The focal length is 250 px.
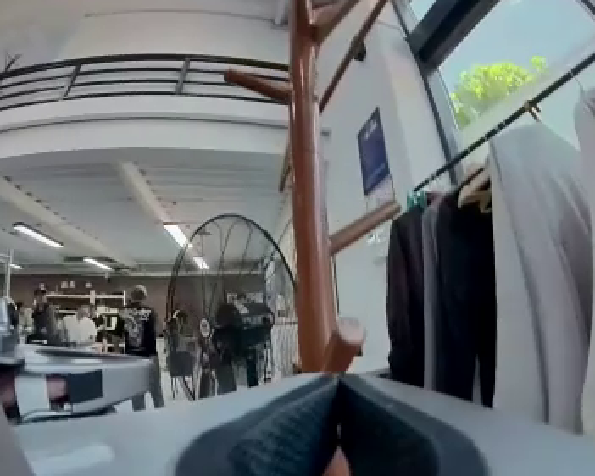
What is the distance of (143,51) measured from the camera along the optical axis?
2.206 meters

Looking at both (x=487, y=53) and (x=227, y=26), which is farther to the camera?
(x=227, y=26)

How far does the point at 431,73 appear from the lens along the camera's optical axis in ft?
4.041

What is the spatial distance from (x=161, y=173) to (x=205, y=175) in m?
0.479

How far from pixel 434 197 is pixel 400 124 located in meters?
0.532

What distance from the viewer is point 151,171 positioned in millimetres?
2617

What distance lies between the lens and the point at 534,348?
0.283m

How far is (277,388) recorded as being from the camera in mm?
92

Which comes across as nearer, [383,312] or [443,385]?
[443,385]

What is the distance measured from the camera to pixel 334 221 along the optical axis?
1.898 metres

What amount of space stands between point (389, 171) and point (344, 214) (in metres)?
0.556

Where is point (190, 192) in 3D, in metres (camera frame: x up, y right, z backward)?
(0.552, -1.299, -3.059)

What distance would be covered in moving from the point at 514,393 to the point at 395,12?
2286 mm

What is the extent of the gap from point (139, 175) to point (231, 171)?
3.196 feet

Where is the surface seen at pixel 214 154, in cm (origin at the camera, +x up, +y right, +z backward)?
(65.5, -66.7, -199.6)

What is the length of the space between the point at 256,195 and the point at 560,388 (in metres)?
3.226

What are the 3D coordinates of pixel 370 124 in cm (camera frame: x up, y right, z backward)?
(66.1, 40.3, -137.1)

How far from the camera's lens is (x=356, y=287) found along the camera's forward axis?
1.502 meters

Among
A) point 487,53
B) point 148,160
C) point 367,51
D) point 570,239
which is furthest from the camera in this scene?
point 148,160

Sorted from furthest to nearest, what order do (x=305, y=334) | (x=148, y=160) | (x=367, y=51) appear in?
(x=148, y=160), (x=367, y=51), (x=305, y=334)

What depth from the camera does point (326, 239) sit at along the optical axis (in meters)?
0.211

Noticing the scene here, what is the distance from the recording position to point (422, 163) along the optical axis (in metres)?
1.052
